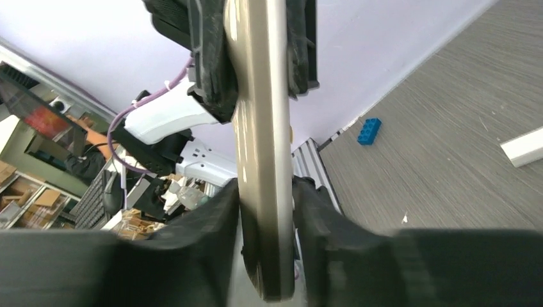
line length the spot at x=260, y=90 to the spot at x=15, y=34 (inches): 32.2
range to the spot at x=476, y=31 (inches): 23.1
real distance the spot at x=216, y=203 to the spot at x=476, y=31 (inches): 28.4
